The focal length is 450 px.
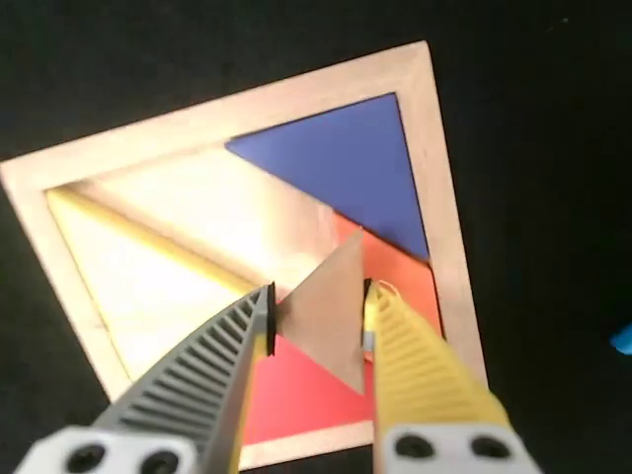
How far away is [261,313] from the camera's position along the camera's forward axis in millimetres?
113

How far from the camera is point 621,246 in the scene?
0.14 m

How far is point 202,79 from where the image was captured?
127 millimetres

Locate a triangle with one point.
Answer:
(330, 295)

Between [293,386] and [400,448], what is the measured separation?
0.08 metres

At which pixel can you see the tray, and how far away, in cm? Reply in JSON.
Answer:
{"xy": [436, 198], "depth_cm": 13.4}

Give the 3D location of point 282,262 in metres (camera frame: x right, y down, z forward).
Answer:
(-0.007, 0.010, 0.143)

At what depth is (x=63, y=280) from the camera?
0.14 meters

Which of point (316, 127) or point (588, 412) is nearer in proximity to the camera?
point (316, 127)

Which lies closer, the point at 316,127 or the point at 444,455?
the point at 444,455

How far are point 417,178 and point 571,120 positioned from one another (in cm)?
4.8

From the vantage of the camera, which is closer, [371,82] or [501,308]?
[371,82]

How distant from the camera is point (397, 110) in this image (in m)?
0.12

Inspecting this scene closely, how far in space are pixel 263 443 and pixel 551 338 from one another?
10.7cm

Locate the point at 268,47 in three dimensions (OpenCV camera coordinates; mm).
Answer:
(-10, -50, 124)

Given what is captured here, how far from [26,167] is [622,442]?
23.3 cm

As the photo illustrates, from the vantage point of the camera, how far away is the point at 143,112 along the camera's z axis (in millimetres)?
129

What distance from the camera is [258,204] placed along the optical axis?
13.6 centimetres

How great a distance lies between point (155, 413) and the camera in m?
0.08
